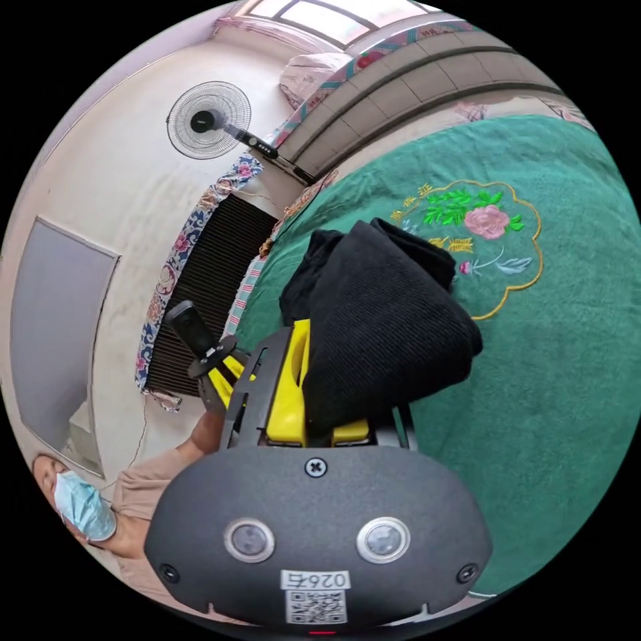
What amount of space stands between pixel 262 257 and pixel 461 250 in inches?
94.40

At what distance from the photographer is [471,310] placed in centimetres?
42.1

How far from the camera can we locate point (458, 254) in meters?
0.488

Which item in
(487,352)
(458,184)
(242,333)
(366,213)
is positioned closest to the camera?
(487,352)

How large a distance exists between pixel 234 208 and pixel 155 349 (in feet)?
7.797

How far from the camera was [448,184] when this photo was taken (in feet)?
1.810

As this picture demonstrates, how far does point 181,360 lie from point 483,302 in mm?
3122

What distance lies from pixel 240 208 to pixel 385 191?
2498mm

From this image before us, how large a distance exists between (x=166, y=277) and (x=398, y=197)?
2781mm

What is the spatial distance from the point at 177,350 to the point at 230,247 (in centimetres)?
168.0

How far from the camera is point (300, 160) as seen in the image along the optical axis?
102.91 inches

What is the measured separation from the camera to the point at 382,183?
2.932 feet

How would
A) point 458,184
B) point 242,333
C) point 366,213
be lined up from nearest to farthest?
point 458,184 < point 366,213 < point 242,333

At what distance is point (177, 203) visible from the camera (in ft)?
6.603

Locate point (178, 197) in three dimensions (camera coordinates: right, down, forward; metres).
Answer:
(-2.225, -2.041, 2.002)

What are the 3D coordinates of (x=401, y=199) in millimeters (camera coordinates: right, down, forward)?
(405, -640, 765)

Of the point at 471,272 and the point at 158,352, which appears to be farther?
the point at 158,352

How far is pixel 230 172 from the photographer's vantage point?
2225mm

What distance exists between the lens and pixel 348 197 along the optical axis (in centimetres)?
114.6

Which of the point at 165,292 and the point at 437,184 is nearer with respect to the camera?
the point at 437,184

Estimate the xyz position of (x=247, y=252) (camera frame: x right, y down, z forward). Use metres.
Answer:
(-1.116, -1.154, 2.603)

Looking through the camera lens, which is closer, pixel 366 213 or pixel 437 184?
pixel 437 184

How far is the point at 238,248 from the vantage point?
2522mm
